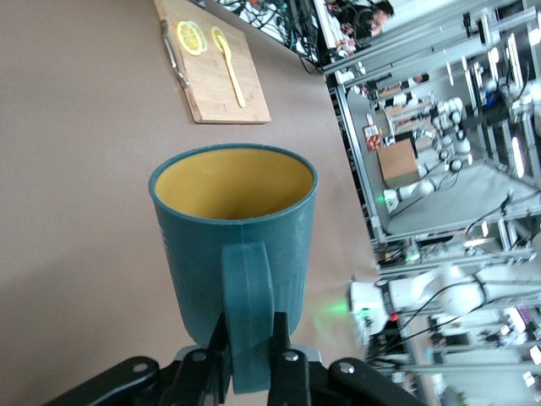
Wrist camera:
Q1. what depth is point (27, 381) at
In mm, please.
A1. 279 millimeters

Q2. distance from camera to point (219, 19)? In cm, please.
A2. 73.5 centimeters

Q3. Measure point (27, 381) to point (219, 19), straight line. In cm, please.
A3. 73.9 centimeters

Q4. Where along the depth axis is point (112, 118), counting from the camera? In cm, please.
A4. 42.3 centimeters

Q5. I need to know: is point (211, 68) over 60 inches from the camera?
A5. No

